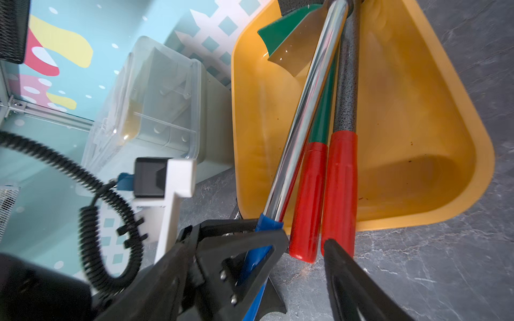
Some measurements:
* **remaining end effector advance to the box at <417, 139> (m):** 0.126
* **the shaft at <306, 97> alignment move from the gripper's centerline (m; use signs: + is left and up):** (-0.053, 0.055)
* **the box at <417, 139> left/right of gripper:** right
